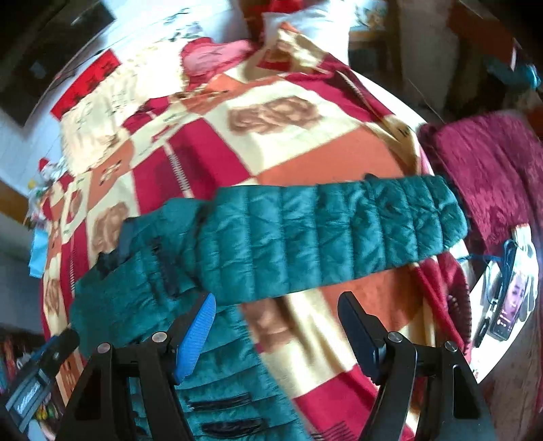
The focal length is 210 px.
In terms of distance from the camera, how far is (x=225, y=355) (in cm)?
25.9

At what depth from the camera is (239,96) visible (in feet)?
1.525

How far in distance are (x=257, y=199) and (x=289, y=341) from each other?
0.207 m

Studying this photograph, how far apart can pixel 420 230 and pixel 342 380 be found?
240 millimetres

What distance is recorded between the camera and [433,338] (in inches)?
8.08

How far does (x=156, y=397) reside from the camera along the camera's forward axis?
0.043 metres

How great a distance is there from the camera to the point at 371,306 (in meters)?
0.262

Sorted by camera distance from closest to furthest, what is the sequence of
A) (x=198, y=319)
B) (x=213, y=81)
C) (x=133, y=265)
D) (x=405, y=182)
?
(x=198, y=319) < (x=405, y=182) < (x=133, y=265) < (x=213, y=81)

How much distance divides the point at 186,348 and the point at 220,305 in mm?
215

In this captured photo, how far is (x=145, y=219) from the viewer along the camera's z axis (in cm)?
36.3

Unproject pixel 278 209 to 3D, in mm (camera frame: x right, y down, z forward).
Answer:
(7, -45, 299)

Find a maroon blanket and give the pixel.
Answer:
(489, 163)

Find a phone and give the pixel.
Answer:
(509, 305)

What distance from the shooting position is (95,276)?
362 millimetres

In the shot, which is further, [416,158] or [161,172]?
[161,172]

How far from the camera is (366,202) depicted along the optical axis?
0.290 m

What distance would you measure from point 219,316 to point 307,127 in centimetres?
39.1

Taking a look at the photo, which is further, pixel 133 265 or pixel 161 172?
pixel 161 172

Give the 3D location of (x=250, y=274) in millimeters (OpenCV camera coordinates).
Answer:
(-29, 44, 269)
